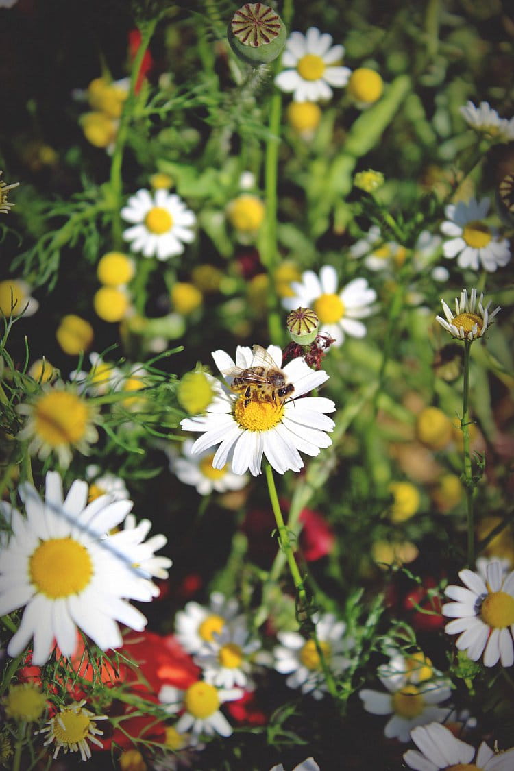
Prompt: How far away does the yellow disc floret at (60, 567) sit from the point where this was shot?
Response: 162 millimeters

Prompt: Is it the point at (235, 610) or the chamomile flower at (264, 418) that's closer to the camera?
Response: The chamomile flower at (264, 418)

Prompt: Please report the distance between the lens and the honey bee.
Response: 171 millimeters

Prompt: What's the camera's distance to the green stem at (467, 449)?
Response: 171 millimeters

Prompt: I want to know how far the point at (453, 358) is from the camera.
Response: 232 millimeters

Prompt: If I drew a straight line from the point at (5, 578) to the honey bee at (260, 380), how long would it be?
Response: 60 millimeters

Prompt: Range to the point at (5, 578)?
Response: 159 millimeters

